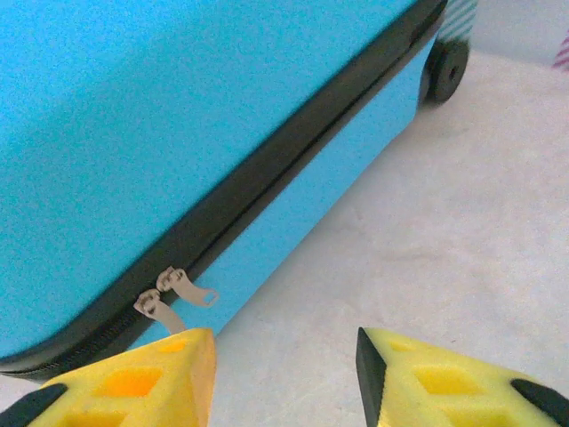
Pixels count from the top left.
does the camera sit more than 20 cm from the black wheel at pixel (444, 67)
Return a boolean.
True
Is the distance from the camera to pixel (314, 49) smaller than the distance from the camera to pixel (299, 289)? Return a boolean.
True
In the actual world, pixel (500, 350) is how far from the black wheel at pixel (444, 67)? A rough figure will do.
The real-world distance between pixel (500, 350) and the black wheel at pixel (444, 67) is approximately 23 cm.
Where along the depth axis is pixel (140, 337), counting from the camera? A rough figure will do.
Pixel (140, 337) is at a depth of 17 cm.
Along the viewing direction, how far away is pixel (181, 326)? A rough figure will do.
The image puts pixel (181, 326) at a depth of 18 cm.
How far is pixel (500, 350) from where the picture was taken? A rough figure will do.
Looking through the camera, pixel (500, 350) is about 21 cm away.
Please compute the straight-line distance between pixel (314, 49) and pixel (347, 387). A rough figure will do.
From pixel (314, 49) to pixel (347, 387) it is 19 cm.
